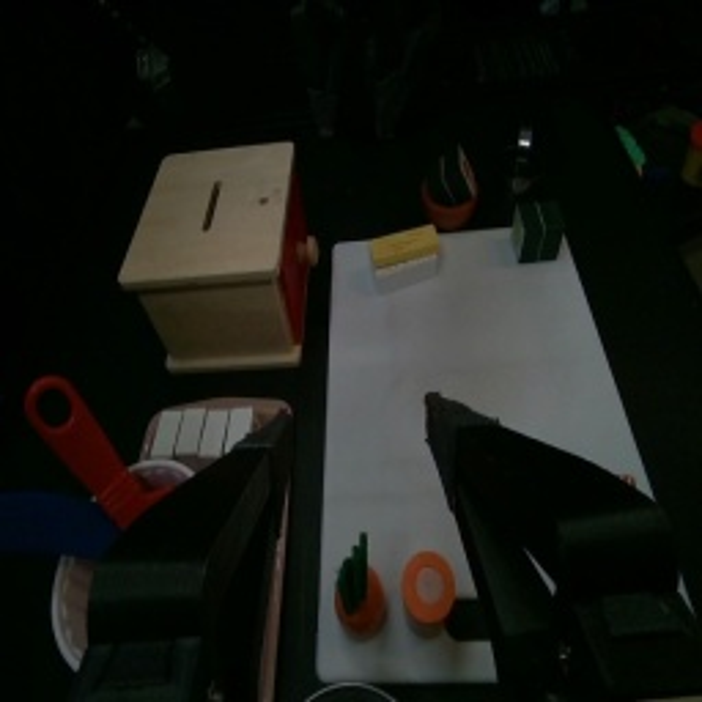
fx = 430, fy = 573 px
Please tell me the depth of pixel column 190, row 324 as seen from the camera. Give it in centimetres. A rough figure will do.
37
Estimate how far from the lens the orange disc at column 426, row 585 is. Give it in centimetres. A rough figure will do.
27
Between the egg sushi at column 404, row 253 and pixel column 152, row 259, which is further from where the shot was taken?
egg sushi at column 404, row 253
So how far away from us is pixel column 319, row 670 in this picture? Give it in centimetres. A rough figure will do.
28
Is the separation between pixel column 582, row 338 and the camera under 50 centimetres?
yes
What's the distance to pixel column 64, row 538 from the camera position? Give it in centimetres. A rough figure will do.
23
